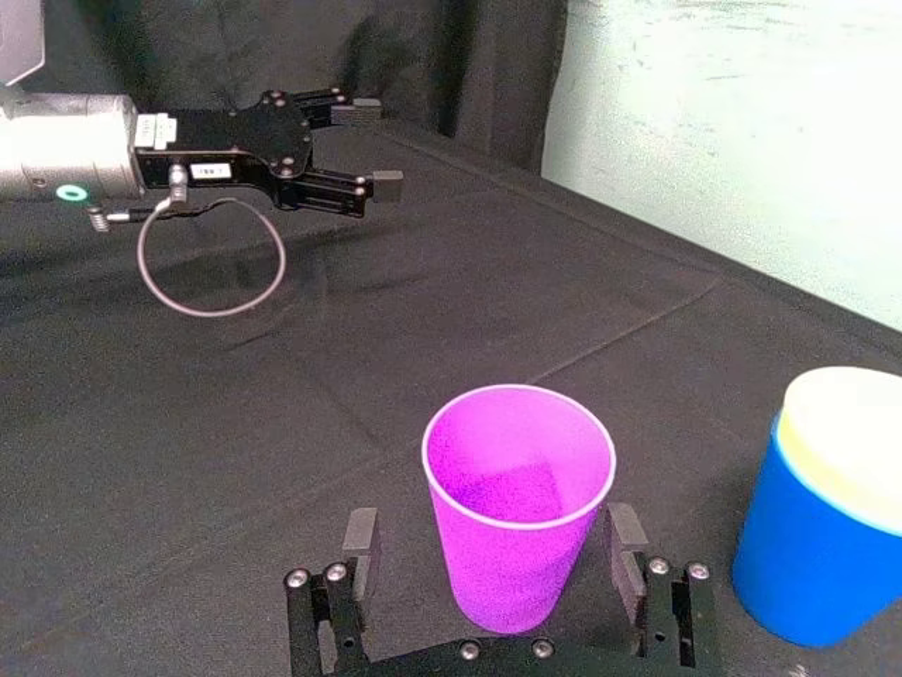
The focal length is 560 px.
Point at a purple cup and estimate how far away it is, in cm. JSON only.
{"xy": [517, 457], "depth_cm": 22.6}
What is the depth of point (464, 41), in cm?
76.3
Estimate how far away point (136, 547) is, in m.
0.246
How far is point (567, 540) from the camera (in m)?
0.171
